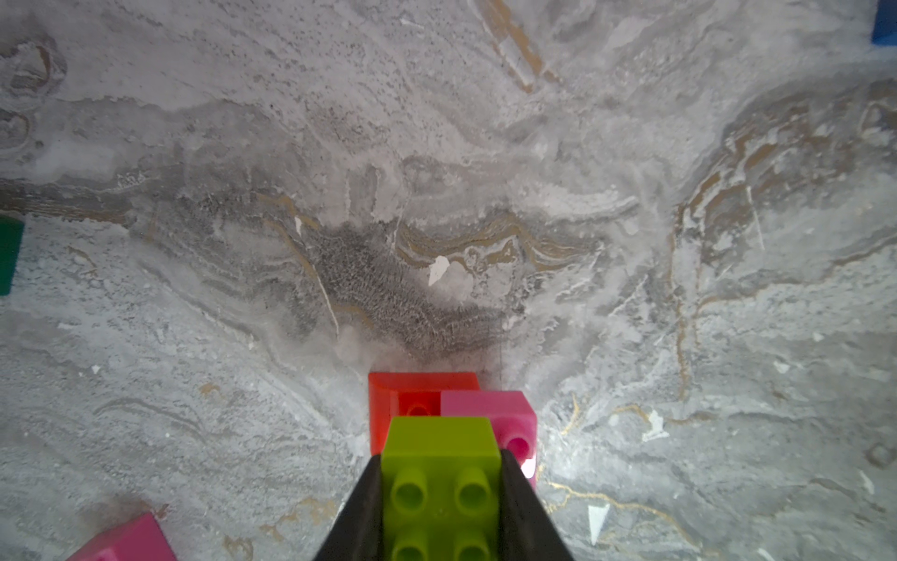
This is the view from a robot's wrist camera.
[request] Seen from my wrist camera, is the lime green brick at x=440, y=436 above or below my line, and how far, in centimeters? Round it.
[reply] 2 cm up.
